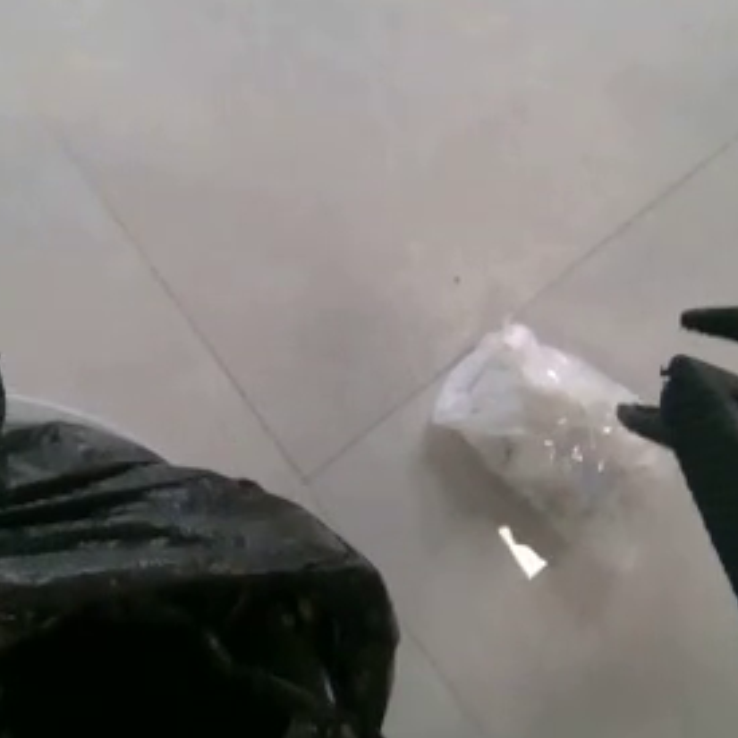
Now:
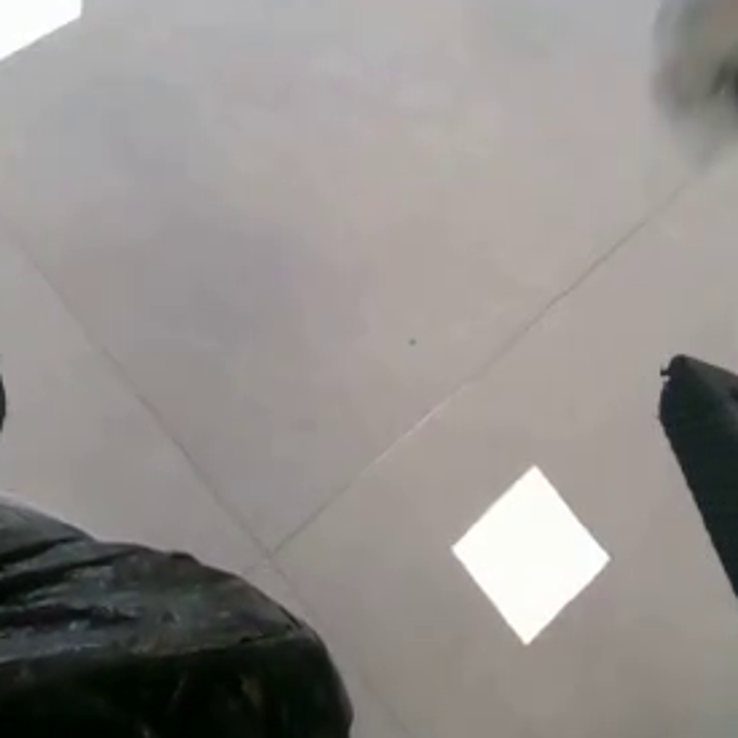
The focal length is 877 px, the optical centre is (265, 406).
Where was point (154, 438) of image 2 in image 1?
[203, 360]
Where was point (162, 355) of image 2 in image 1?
[214, 278]
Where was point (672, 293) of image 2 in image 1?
[724, 241]
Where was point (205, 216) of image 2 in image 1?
[263, 139]
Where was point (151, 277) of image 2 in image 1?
[207, 199]
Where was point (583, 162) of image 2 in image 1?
[647, 100]
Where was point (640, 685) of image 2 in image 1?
[655, 622]
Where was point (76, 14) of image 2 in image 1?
out of view
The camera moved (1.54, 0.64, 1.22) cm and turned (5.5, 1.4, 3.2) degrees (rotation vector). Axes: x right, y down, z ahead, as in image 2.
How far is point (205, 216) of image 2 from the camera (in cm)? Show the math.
Match in image 1: (263, 139)
Lens distortion: small
With the camera's turn undone = (263, 139) rotated by (-5.5, -1.4, -3.2) degrees = (230, 230)
Parallax in x = 230 - 205 = 25 px
Pixels from centre = 230 - 265 = -35 px
Depth = (focal length · move right - pixels from centre · move ahead) / parallax = (877 · 1.54 - (-35) · 1.22) / 25 = (1350.58 - (-42.7)) / 25 = 1393.28 / 25 = 55.7 cm
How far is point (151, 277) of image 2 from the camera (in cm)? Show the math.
Match in image 1: (207, 199)
Lens distortion: small
With the camera's turn undone = (207, 199) rotated by (-5.5, -1.4, -3.2) degrees = (178, 290)
Parallax in x = 178 - 151 = 27 px
Pixels from centre = 178 - 265 = -87 px
Depth = (focal length · move right - pixels from centre · move ahead) / parallax = (877 · 1.54 - (-87) · 1.22) / 27 = (1350.58 - (-106.14)) / 27 = 1456.72 / 27 = 54.0 cm
